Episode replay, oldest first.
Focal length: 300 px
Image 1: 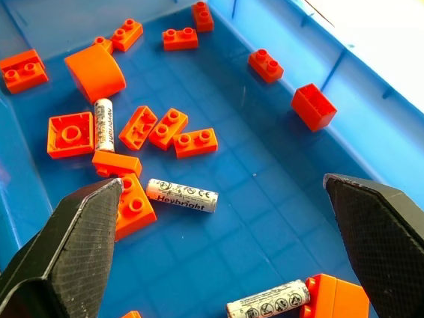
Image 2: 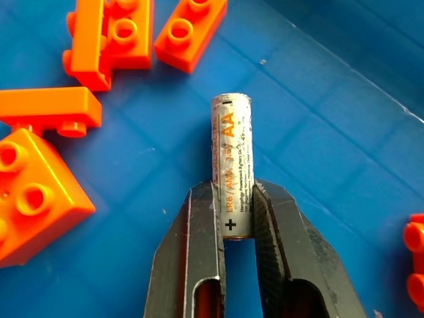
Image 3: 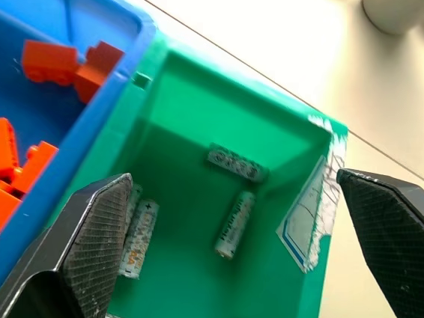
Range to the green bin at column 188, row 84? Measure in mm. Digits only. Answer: 168
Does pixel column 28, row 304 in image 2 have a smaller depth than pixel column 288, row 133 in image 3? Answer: Yes.
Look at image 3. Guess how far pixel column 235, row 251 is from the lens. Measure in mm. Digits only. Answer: 208
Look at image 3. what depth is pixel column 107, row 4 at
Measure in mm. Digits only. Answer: 165
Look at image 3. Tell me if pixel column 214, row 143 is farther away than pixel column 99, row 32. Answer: Yes.
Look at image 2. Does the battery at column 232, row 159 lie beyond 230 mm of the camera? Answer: No.
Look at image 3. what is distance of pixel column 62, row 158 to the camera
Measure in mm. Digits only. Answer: 118
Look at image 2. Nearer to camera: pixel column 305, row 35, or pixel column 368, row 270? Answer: pixel column 368, row 270
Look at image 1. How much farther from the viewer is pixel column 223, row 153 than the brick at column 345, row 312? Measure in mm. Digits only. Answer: 62
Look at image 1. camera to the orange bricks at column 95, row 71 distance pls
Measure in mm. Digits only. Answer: 215
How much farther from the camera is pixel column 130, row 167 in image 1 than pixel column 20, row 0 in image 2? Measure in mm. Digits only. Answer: 67
